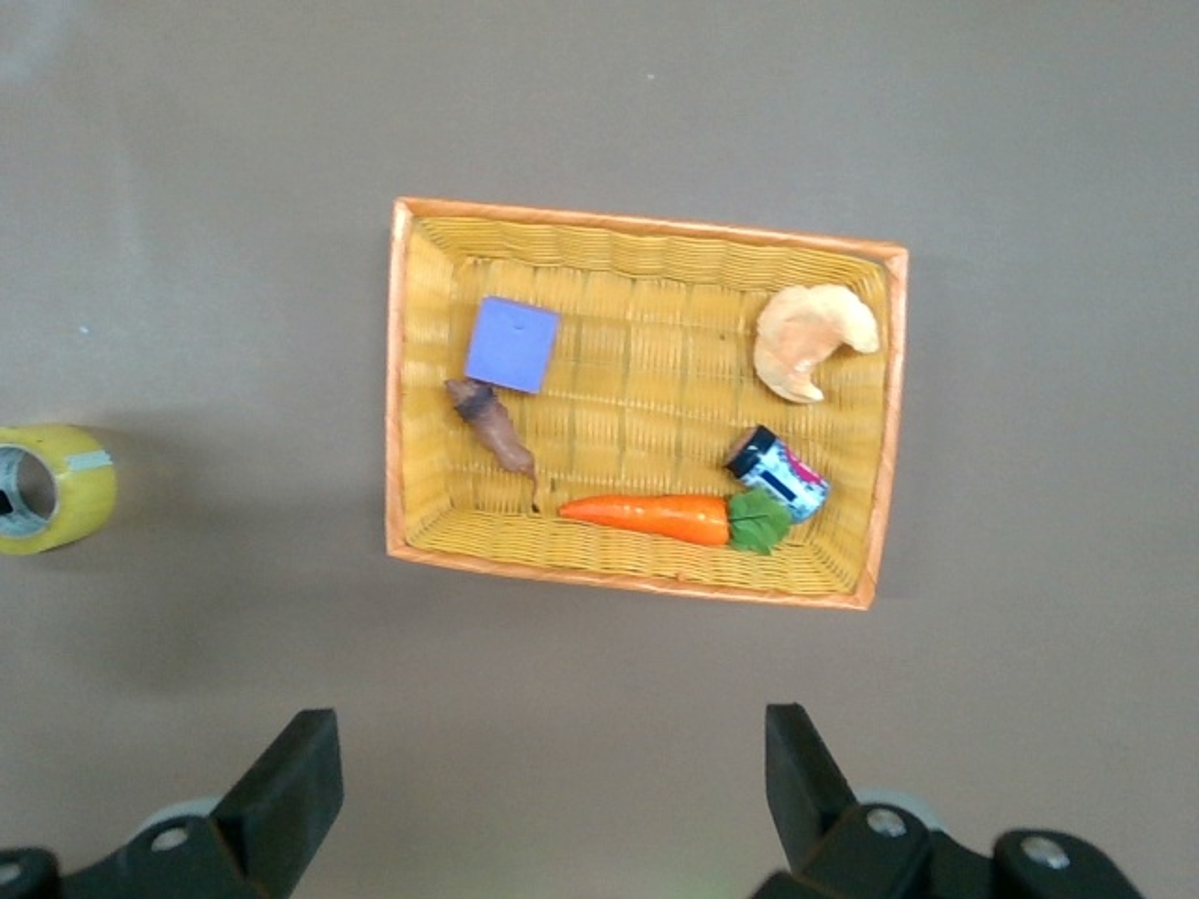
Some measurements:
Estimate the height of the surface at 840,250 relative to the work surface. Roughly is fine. 0.06 meters
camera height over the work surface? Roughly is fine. 0.63 meters
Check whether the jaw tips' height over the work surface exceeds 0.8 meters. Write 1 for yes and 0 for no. 0
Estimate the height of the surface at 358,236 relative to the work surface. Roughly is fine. 0.00 meters
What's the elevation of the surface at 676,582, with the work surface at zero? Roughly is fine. 0.06 meters
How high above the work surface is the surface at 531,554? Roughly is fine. 0.05 meters
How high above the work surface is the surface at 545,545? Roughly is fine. 0.04 meters
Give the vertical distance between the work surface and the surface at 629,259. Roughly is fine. 0.03 meters
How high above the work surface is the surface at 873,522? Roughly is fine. 0.05 meters
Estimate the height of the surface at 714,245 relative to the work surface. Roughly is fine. 0.06 meters
